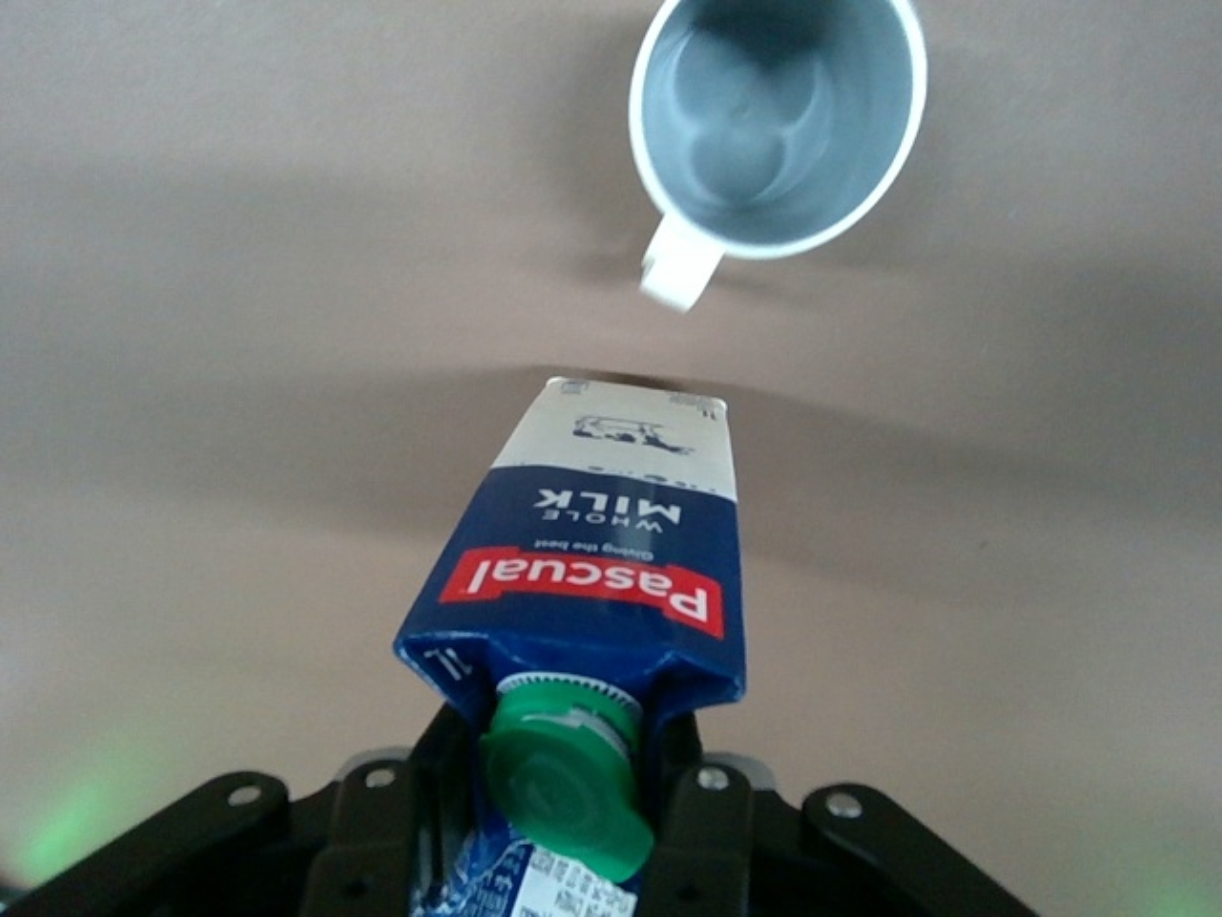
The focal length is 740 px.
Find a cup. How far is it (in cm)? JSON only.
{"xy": [779, 119], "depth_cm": 28.9}
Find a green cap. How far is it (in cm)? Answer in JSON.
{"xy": [566, 767], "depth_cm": 12.9}
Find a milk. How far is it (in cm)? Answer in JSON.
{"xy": [583, 574], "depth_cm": 15.6}
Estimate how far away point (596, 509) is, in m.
0.18
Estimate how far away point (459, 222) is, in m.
0.32
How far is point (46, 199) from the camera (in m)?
0.32
